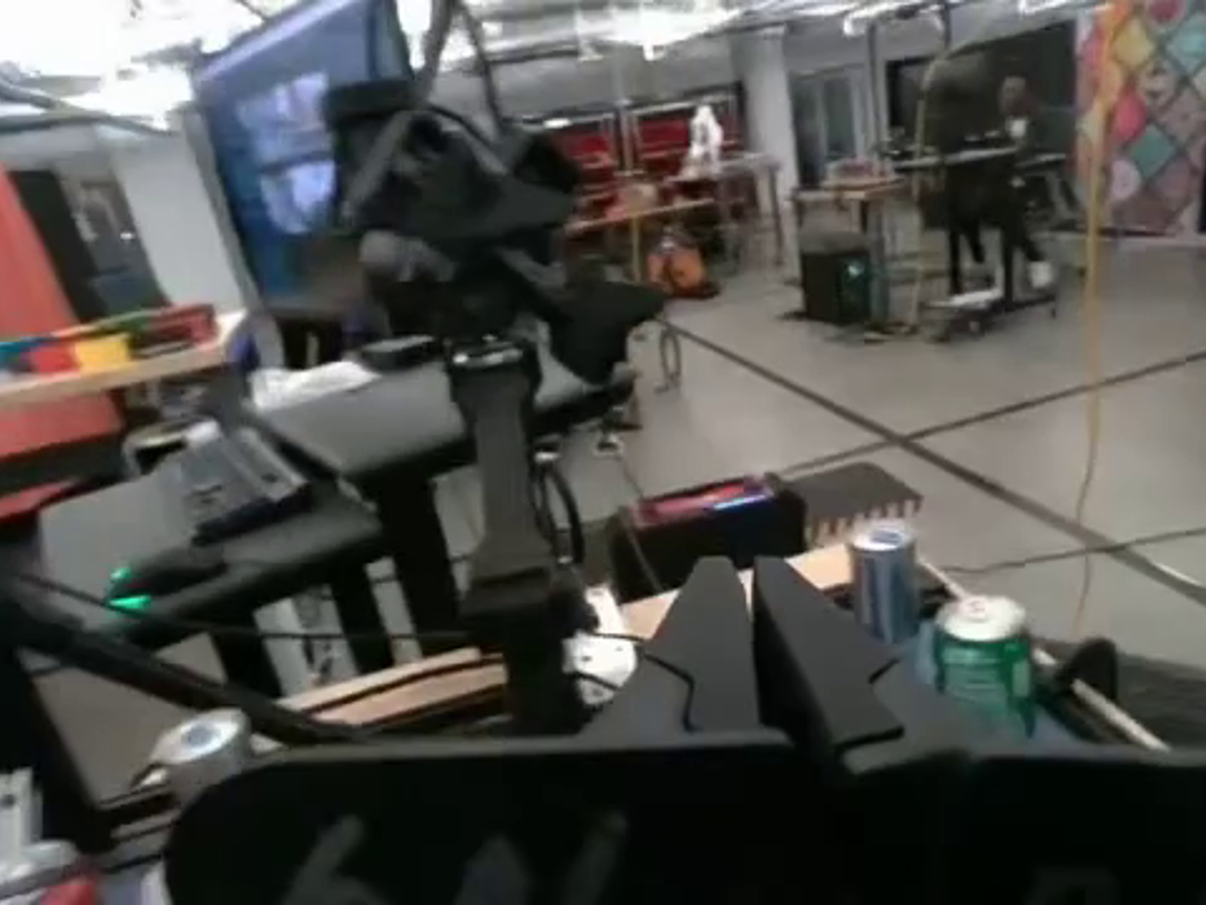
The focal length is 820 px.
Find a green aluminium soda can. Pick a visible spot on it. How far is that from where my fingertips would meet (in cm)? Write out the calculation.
Where the fingertips would meet: at (753, 595), depth ≈ 10.9 cm
Green aluminium soda can: at (978, 632), depth ≈ 52.6 cm
Forward = object depth - fingertip depth = 52.6 - 10.9 = 41.7 cm
Right of the fingertips ≈ 18.7 cm
Down from the fingertips ≈ 9.5 cm
Straight-line distance = √(forward² + right² + down²) = √(41.7² + 18.7² + 9.5²) = 46.7 cm
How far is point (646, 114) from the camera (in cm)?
543.1
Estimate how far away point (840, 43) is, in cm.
538.8
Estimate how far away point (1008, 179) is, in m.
4.723
